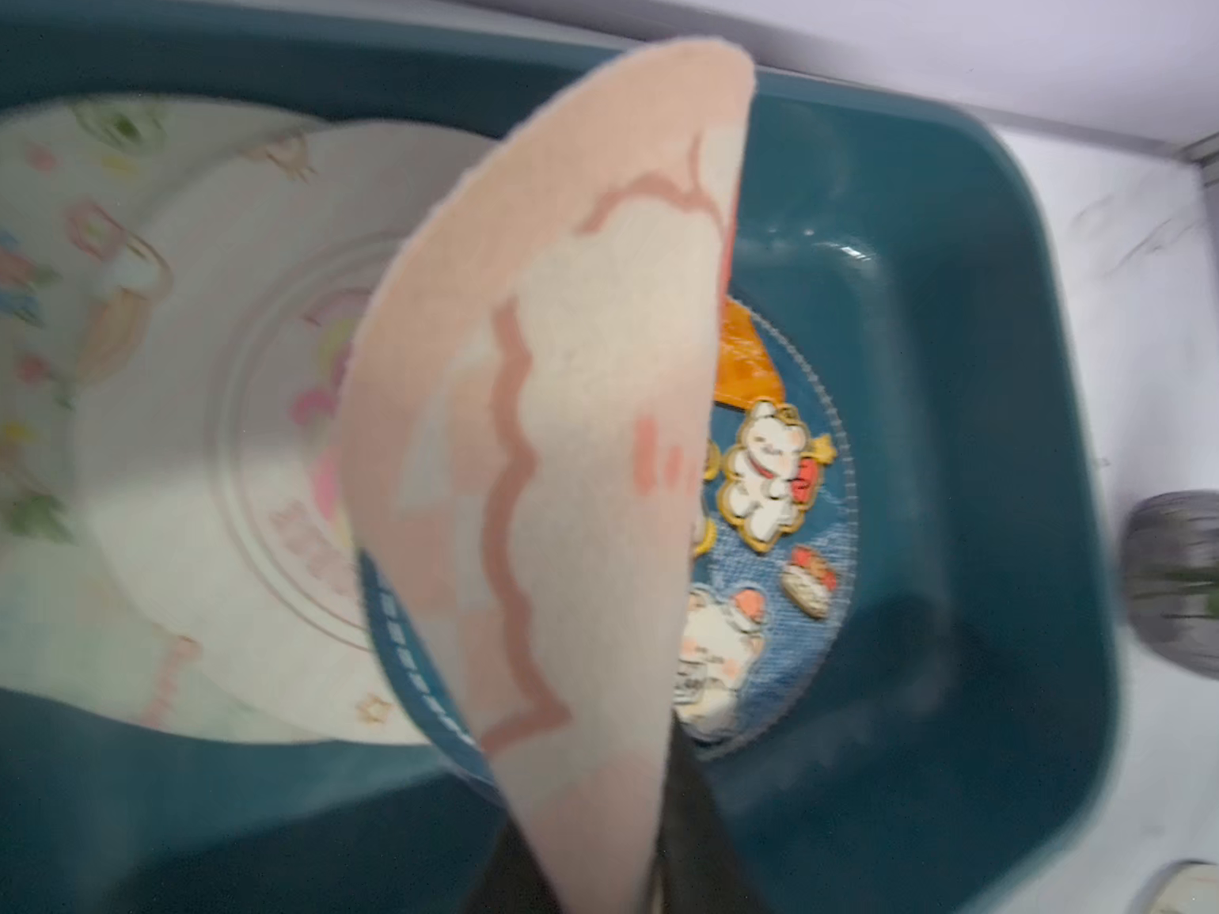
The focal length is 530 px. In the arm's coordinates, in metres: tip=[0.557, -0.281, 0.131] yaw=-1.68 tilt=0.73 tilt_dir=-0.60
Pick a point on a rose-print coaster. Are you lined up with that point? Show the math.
Rose-print coaster: pixel (214, 362)
Spot straight below the gripper: (518, 634)
Gap right in the picture ~ -0.084 m
Gap up in the picture ~ 0.073 m
Picture right, in the arm's axes = (cos(yaw), sin(yaw)) = (cos(-1.68), sin(-1.68)) = (-0.109, -0.994)
Picture up, in the arm's axes = (-sin(yaw), cos(yaw)) = (0.994, -0.109)
Move = gap right * picture right + gap up * picture up = -0.084 * (-0.109, -0.994) + 0.073 * (0.994, -0.109) = (0.082, 0.076) m
Target = tip + move = (0.557, -0.281) + (0.082, 0.076) = (0.639, -0.205) m
Length of the move = sqrt(0.082**2 + 0.076**2) = 0.112 m
Lined up (within 0.02 m)? 0.112 >= 0.02, so no
